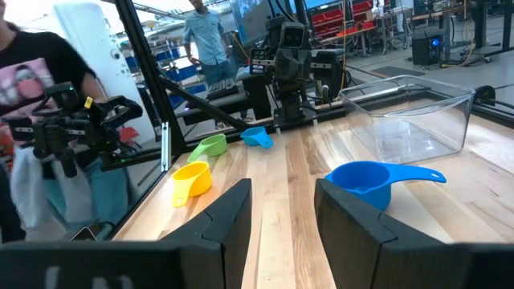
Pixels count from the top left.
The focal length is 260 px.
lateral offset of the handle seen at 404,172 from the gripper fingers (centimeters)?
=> right: 17.2 centimeters
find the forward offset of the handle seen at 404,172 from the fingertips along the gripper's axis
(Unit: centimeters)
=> roughly 20.5 centimeters
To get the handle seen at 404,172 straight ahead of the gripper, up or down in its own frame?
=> down
